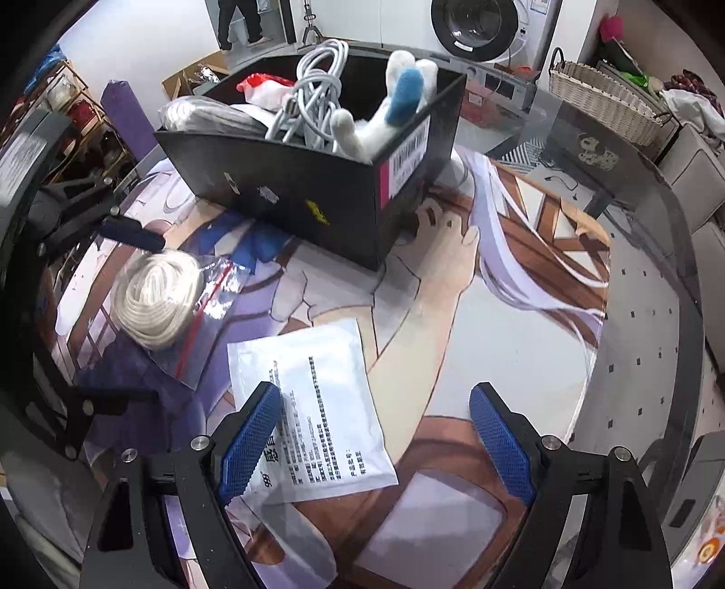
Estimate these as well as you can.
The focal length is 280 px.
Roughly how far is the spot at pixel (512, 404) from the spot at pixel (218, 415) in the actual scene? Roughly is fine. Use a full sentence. The spot at pixel (218, 415) lies at a distance from the spot at pixel (512, 404) of about 15cm.
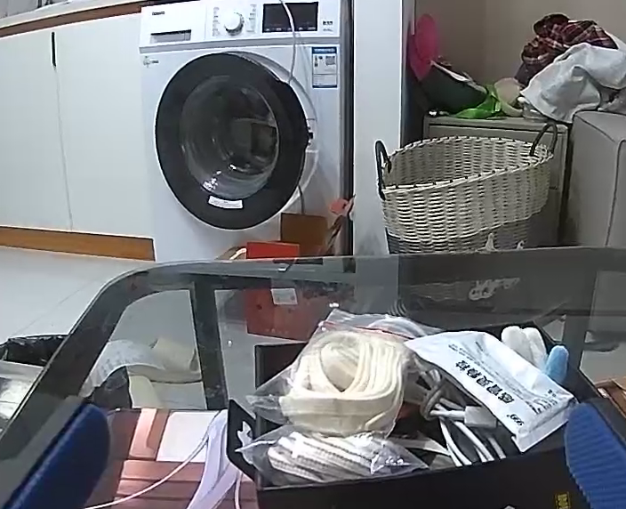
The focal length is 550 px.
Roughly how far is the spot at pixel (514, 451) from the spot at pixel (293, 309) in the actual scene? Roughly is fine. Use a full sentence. The spot at pixel (293, 309) lies at a distance from the spot at pixel (514, 451) of about 39cm.
